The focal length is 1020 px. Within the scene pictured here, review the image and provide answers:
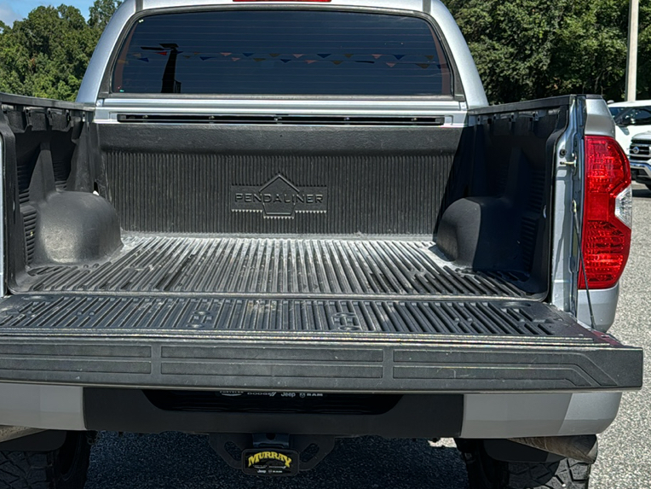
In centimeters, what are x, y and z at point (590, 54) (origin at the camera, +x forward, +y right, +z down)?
(3232, 820, -592)

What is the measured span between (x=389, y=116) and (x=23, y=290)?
203 cm

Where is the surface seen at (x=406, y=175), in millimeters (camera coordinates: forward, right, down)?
(4796, 377, -323)

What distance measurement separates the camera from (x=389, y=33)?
16.6ft

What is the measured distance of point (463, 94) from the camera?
4871mm

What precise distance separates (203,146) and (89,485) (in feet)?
5.27

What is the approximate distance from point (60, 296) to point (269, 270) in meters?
0.96

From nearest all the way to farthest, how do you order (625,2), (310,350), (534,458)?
(310,350), (534,458), (625,2)

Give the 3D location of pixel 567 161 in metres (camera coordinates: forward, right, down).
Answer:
(3.27, 0.76, -0.26)

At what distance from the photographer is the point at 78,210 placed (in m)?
4.04

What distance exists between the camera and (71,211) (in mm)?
3990

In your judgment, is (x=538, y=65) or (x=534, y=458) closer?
(x=534, y=458)

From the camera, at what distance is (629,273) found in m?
10.6

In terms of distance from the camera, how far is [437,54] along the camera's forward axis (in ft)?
16.5

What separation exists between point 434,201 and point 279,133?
2.60 ft

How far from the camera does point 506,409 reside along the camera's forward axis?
112 inches

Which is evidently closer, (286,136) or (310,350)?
(310,350)

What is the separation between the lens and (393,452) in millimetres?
4937

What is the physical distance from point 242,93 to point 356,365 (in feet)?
8.55

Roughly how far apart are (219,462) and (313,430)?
1838 millimetres

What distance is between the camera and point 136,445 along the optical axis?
16.2 feet

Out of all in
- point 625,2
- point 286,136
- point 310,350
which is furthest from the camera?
point 625,2
